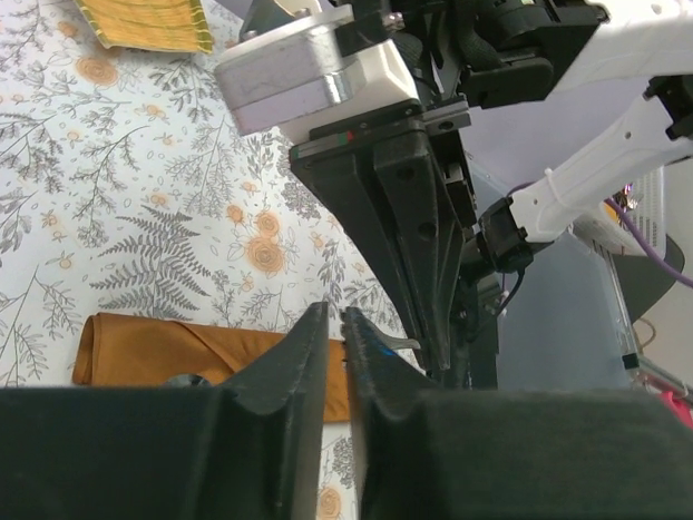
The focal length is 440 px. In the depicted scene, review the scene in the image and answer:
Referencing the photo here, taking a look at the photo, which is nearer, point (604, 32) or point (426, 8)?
point (426, 8)

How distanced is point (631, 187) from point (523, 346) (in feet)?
2.358

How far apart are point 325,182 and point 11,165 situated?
33.4 centimetres

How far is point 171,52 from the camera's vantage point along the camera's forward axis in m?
0.528

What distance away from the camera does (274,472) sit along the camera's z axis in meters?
0.056

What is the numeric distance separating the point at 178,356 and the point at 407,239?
0.801 feet

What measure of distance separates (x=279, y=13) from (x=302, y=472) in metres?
0.549

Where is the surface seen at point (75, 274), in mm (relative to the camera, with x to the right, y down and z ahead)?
(-225, 12, 356)

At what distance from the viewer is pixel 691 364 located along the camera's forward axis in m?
1.547

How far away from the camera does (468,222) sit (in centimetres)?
24.8

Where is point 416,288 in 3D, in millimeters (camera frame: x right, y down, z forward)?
(34, 14, 212)

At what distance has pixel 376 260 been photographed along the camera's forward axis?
0.212 meters

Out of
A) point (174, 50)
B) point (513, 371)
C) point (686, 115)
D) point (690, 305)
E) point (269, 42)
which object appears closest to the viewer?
point (269, 42)

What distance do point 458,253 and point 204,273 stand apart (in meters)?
0.269

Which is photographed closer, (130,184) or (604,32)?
(604,32)

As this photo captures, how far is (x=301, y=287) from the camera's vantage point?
0.484 metres

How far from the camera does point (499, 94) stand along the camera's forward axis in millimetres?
248

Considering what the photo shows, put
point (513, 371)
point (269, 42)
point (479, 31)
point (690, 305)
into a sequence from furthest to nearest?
1. point (690, 305)
2. point (513, 371)
3. point (479, 31)
4. point (269, 42)

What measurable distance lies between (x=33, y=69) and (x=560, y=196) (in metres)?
0.566

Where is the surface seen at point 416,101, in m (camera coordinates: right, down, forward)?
(0.028, -0.064, 0.177)

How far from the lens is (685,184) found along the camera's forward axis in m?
1.579

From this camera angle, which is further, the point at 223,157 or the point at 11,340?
the point at 223,157

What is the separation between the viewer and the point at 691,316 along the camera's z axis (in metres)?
1.571
